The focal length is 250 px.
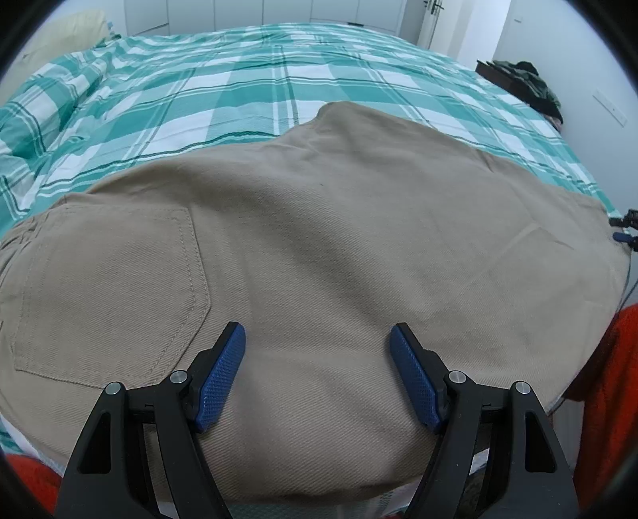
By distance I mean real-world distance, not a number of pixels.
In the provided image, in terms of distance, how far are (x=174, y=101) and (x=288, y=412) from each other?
401 millimetres

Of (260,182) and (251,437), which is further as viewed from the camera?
(260,182)

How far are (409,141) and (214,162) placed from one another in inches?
6.38

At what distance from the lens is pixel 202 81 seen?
0.983ft

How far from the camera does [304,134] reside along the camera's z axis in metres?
0.18

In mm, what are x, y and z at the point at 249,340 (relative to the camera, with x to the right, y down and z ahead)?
(-30, 35, 107)

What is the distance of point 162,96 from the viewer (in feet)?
0.90

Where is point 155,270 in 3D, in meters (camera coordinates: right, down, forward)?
(-0.087, 0.004, 0.113)

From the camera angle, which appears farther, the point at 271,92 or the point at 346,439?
the point at 271,92

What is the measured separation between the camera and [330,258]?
123 mm

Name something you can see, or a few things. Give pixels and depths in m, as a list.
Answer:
- bed [239,92]: 0.270 m
- khaki pants [319,248]: 0.126 m

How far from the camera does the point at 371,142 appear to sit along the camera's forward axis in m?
0.18

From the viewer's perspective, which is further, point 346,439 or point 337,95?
point 337,95

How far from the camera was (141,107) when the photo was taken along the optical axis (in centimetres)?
25.7

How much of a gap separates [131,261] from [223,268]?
0.190 feet

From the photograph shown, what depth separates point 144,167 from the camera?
0.470ft

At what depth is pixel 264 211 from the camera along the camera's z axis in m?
0.14
